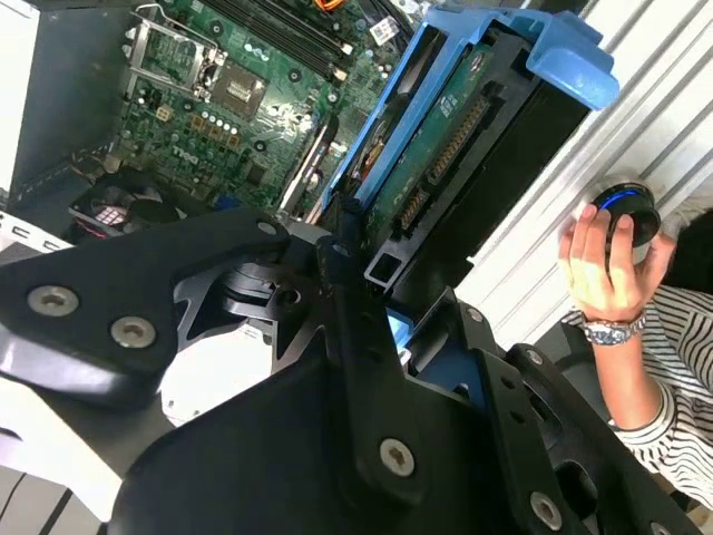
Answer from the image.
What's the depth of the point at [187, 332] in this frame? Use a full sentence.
Seen from the camera, the point at [187, 332] lies at a depth of 9.3 centimetres.
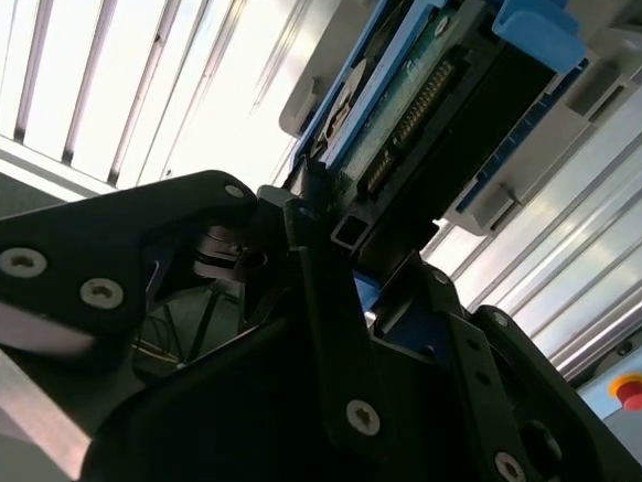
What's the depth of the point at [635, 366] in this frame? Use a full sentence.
Seen from the camera, the point at [635, 366] lies at a depth of 42.7 centimetres.
